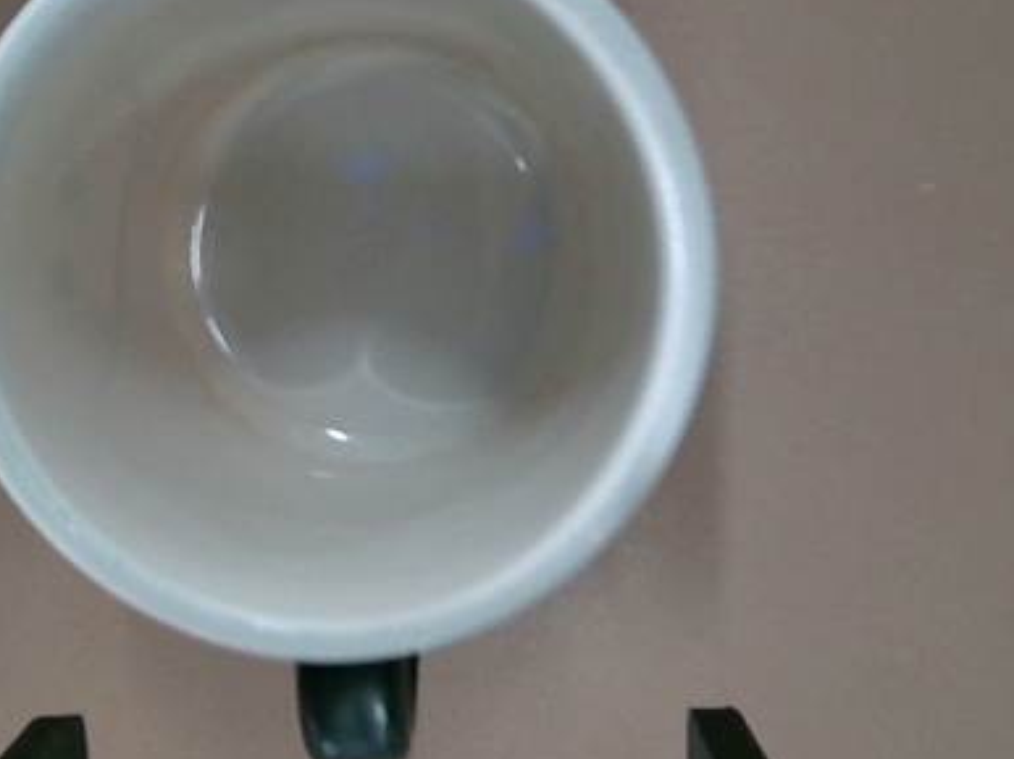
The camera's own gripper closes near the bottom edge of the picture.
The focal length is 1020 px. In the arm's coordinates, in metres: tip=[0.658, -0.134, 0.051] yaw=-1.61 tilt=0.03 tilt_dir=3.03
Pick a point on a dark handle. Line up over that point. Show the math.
Dark handle: pixel (355, 705)
Spot straight below the gripper: (391, 725)
Offset right in the picture ≈ -0.004 m
Offset up in the picture ≈ 0.008 m
Picture right, in the arm's axes = (cos(yaw), sin(yaw)) = (cos(-1.61), sin(-1.61)) = (-0.039, -0.999)
Picture up, in the arm's axes = (-sin(yaw), cos(yaw)) = (0.999, -0.039)
Move = offset right × picture right + offset up × picture up = -0.004 × (-0.039, -0.999) + 0.008 × (0.999, -0.039) = (0.008, 0.004) m
Target = tip + move = (0.658, -0.134) + (0.008, 0.004) = (0.666, -0.130) m
Length of the move = √(0.008² + 0.004²) = 0.009 m
Lined up already (within 0.02 m)? 0.009 < 0.02, so yes
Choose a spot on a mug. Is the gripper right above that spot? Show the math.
Mug: pixel (327, 227)
Spot straight below the gripper: (391, 725)
Offset right in the picture ≈ -0.014 m
Offset up in the picture ≈ 0.080 m
Picture right, in the arm's axes = (cos(yaw), sin(yaw)) = (cos(-1.61), sin(-1.61)) = (-0.039, -0.999)
Picture up, in the arm's axes = (-sin(yaw), cos(yaw)) = (0.999, -0.039)
Move = offset right × picture right + offset up × picture up = -0.014 × (-0.039, -0.999) + 0.080 × (0.999, -0.039) = (0.080, 0.011) m
Target = tip + move = (0.658, -0.134) + (0.080, 0.011) = (0.738, -0.123) m
Length of the move = √(0.080² + 0.011²) = 0.081 m
Lined up (within 0.02 m)? 0.081 ≥ 0.02, so no
